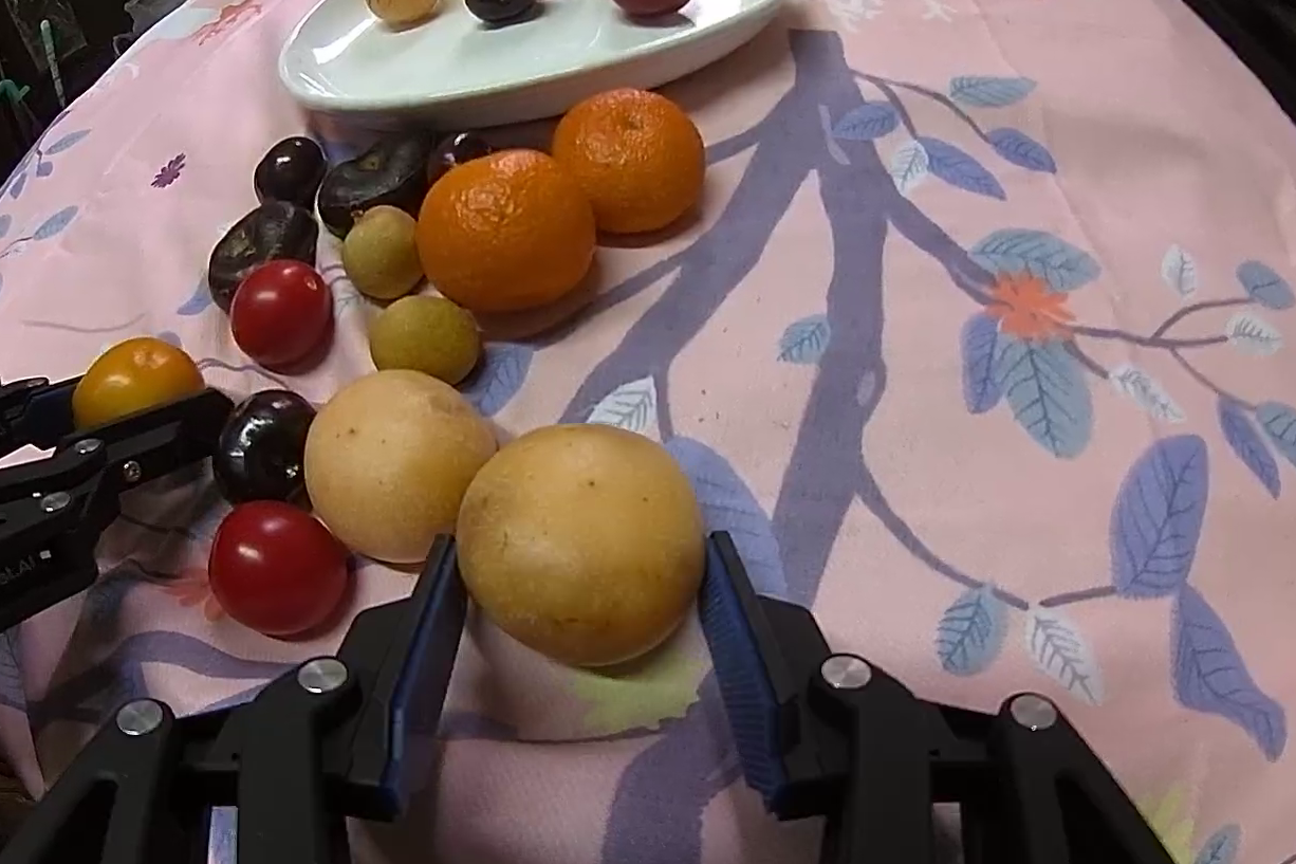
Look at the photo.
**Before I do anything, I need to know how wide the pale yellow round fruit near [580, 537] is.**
4.4 centimetres

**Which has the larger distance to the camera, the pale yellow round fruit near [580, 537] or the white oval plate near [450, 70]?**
The white oval plate

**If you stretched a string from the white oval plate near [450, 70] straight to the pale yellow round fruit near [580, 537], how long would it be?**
24.2 centimetres

